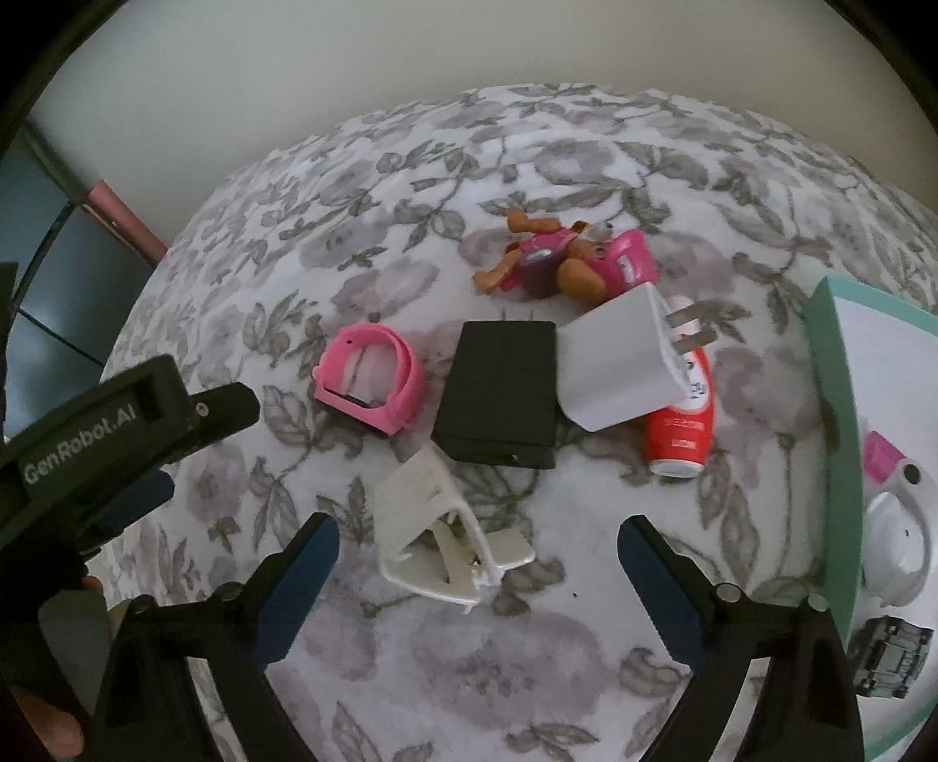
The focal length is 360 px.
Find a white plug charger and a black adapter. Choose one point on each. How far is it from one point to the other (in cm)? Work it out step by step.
White plug charger: at (622, 364), depth ≈ 10.3 cm
Black adapter: at (499, 390), depth ≈ 12.2 cm
Gap in the image plane ≈ 3.7 cm
Depth gap = 12.2 - 10.3 = 1.9 cm
Distance = √(gap in the image plane² + depth gap²) = √(3.7² + 1.9²) = 4.2 cm
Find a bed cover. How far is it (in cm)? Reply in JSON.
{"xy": [446, 657], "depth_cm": 11.8}
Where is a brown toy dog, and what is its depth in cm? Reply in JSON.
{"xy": [563, 264], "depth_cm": 13.1}
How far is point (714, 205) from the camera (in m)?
0.152
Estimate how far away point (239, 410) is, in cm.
11.2
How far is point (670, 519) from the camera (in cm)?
11.5
